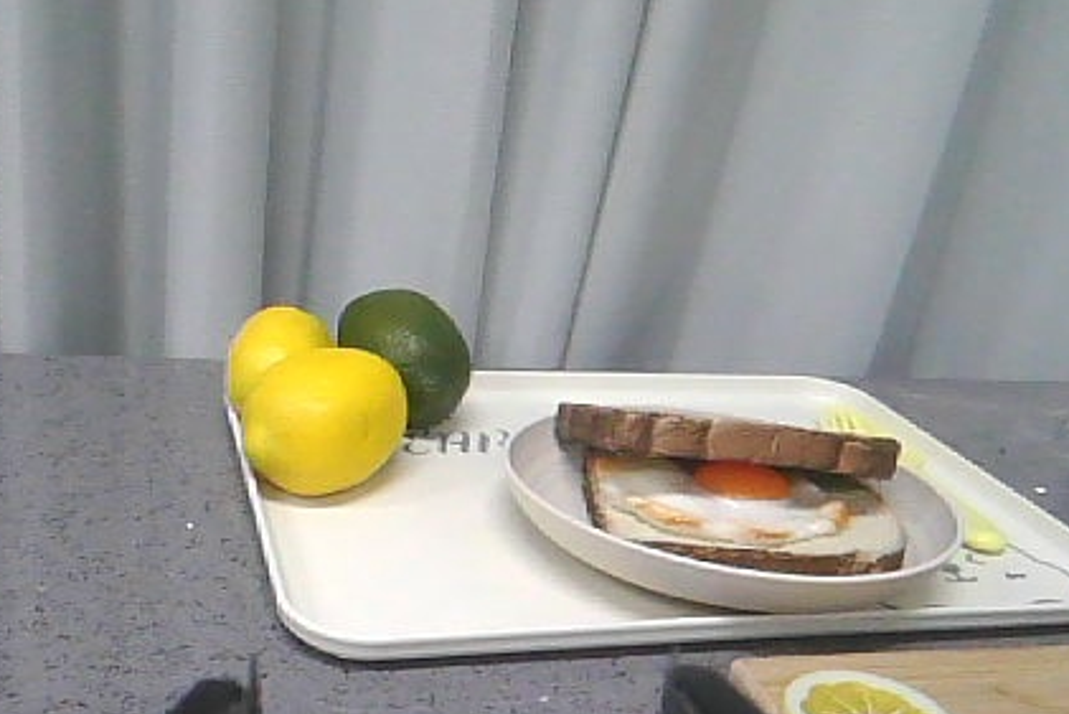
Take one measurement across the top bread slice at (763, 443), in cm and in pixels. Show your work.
True size ≈ 14.9 cm
Endpoints: (554, 423), (897, 457)
Size in the image = √((897 - 554)² + (457 - 423)²) = 345 px
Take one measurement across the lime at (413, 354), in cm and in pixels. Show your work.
True size ≈ 7.3 cm
Endpoints: (367, 295), (455, 406)
Size in the image = √((455 - 367)² + (406 - 295)²) = 142 px
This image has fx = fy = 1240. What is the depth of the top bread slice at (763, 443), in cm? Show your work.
Depth = focal length · true size / size in the image = 1240 · 14.9 / 345 = 53.6 cm
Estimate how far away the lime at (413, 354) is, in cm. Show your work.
Depth = focal length · true size / size in the image = 1240 · 7.3 / 142 = 63.7 cm
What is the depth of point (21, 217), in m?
0.67
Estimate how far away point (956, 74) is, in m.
0.76
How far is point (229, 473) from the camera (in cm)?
57.5
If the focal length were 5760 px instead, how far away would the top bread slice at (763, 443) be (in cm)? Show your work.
Depth = focal length · true size / size in the image = 5760 · 14.9 / 345 = 248.8 cm
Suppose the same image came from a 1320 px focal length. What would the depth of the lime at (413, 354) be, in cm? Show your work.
Depth = focal length · true size / size in the image = 1320 · 7.3 / 142 = 67.9 cm
